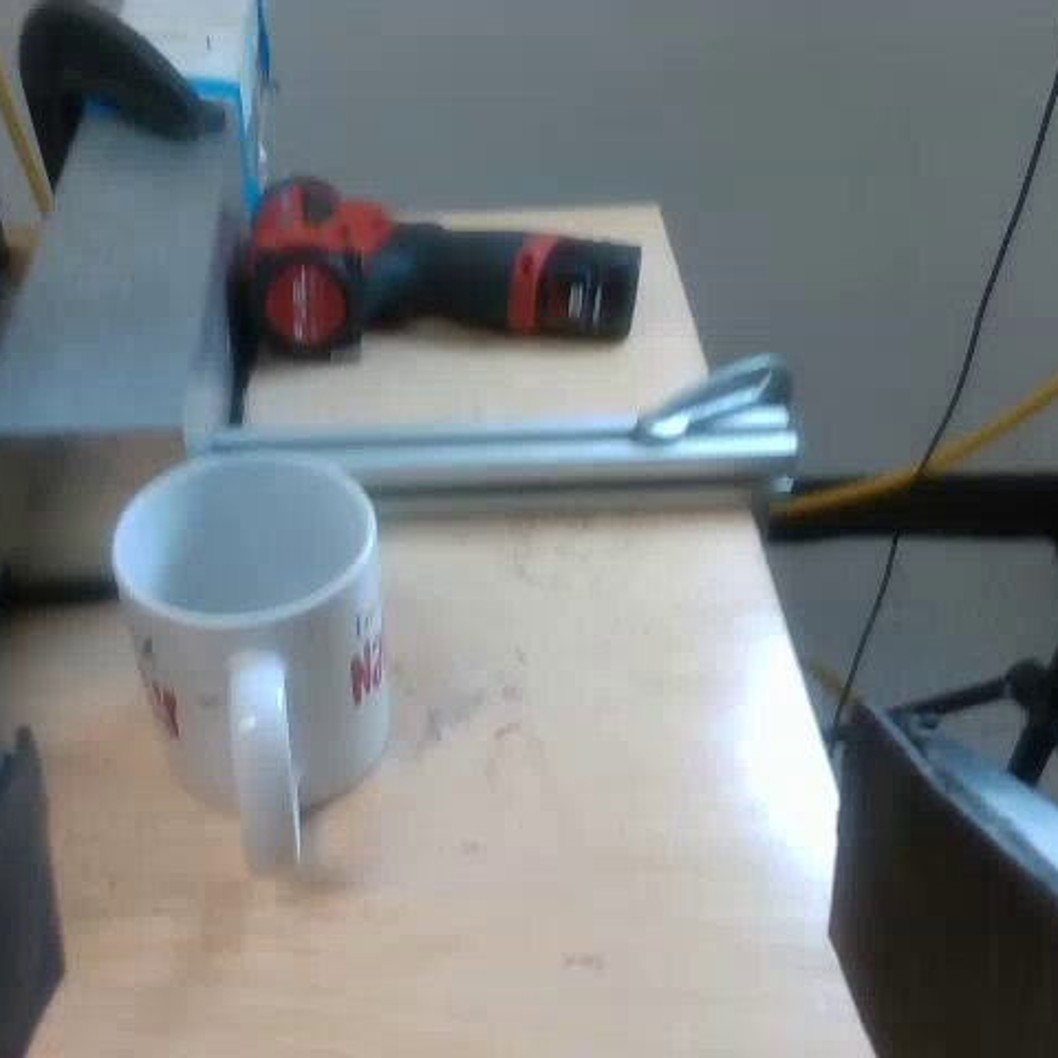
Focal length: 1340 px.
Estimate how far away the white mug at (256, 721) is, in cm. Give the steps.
Real size ~ 13.6 cm
Endpoints: (238, 455), (267, 870)
Size in the image = sqrt((267 - 238)**2 + (870 - 455)**2) = 416 px
Distance from the camera = focal length * real size / size in the image = 1340 * 13.6 / 416 = 43.8 cm
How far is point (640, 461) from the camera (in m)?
0.544
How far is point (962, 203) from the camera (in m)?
1.268
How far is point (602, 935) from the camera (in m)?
0.413
